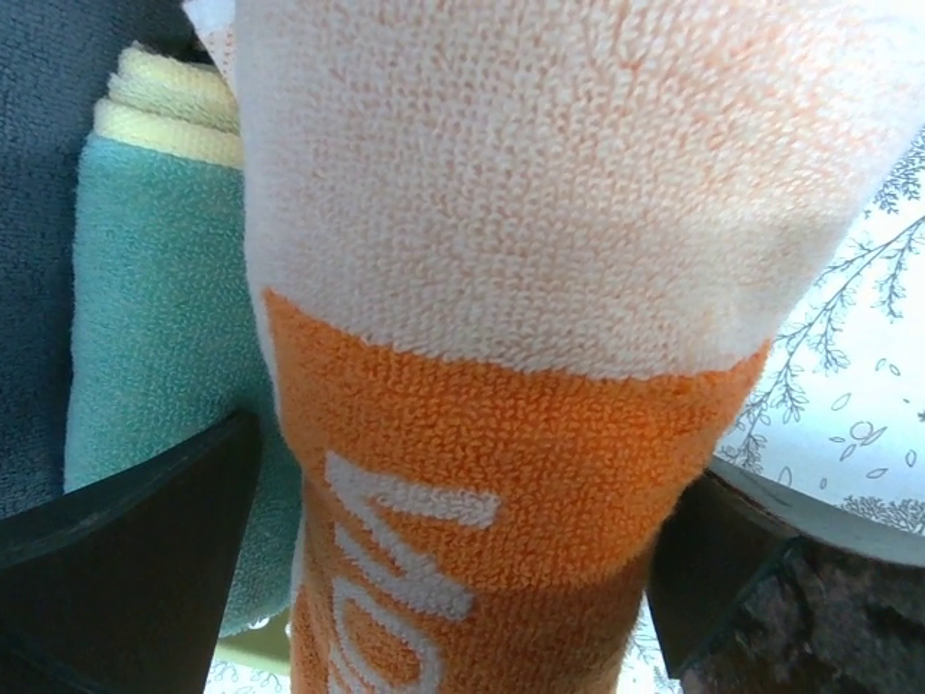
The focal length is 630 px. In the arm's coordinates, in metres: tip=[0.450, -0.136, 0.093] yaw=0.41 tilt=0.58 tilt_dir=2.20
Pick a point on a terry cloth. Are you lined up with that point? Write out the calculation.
Terry cloth: at (564, 180)
Where the gripper would land: (437, 427)
Error right in the picture ≈ 0.024 m
Error up in the picture ≈ 0.059 m
Picture right, in the arm's axes = (cos(yaw), sin(yaw)) = (cos(0.41), sin(0.41)) = (0.917, 0.399)
Picture up, in the arm's axes = (-sin(yaw), cos(yaw)) = (-0.399, 0.917)
Move = error right · picture right + error up · picture up = 0.024 · (0.917, 0.399) + 0.059 · (-0.399, 0.917) = (-0.002, 0.064) m
Goal = tip + move = (0.450, -0.136) + (-0.002, 0.064) = (0.448, -0.072) m
Length of the move = √((-0.002)² + 0.064²) = 0.064 m
Lined up (within 0.02 m)? 0.064 ≥ 0.02, so no
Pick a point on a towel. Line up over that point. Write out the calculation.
Towel: at (168, 365)
Where the gripper would land: (437, 427)
Error right in the picture ≈ -0.054 m
Error up in the picture ≈ 0.020 m
Picture right, in the arm's axes = (cos(yaw), sin(yaw)) = (cos(0.41), sin(0.41)) = (0.917, 0.399)
Picture up, in the arm's axes = (-sin(yaw), cos(yaw)) = (-0.399, 0.917)
Move = error right · picture right + error up · picture up = -0.054 · (0.917, 0.399) + 0.020 · (-0.399, 0.917) = (-0.057, -0.003) m
Goal = tip + move = (0.450, -0.136) + (-0.057, -0.003) = (0.393, -0.139) m
Length of the move = √((-0.057)² + (-0.003)²) = 0.057 m
Lined up already (within 0.02 m)? 0.057 ≥ 0.02, so no
